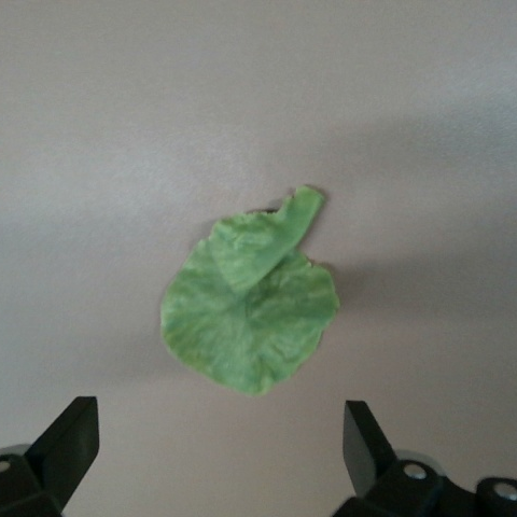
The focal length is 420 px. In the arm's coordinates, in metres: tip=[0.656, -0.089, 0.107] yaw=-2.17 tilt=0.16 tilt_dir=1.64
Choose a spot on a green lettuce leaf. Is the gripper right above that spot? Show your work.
Green lettuce leaf: pixel (248, 307)
Spot straight below the gripper: (252, 327)
Gap right in the picture: about -0.002 m
Gap up in the picture: about 0.014 m
Picture right, in the arm's axes = (cos(yaw), sin(yaw)) = (cos(-2.17), sin(-2.17)) = (-0.564, -0.826)
Picture up, in the arm's axes = (-sin(yaw), cos(yaw)) = (0.826, -0.564)
Move = gap right * picture right + gap up * picture up = -0.002 * (-0.564, -0.826) + 0.014 * (0.826, -0.564) = (0.013, -0.006) m
Target = tip + move = (0.656, -0.089) + (0.013, -0.006) = (0.669, -0.095) m
Length of the move = sqrt(0.013^2 + (-0.006)^2) = 0.014 m
Lined up (within 0.02 m)? 0.014 < 0.02, so yes
